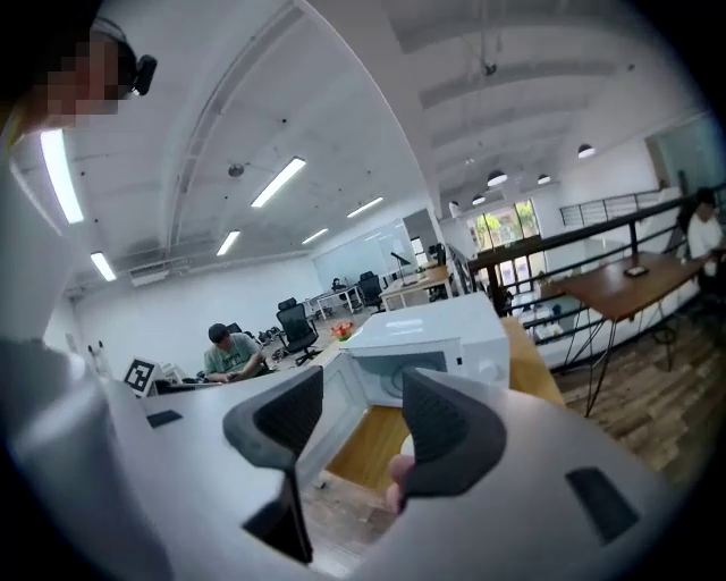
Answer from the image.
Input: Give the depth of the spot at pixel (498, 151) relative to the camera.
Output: 3.23 metres
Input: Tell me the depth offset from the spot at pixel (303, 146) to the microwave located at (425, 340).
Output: -2.04 metres
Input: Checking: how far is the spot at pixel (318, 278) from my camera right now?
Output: 6.60 metres
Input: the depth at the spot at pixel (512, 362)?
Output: 0.43 metres
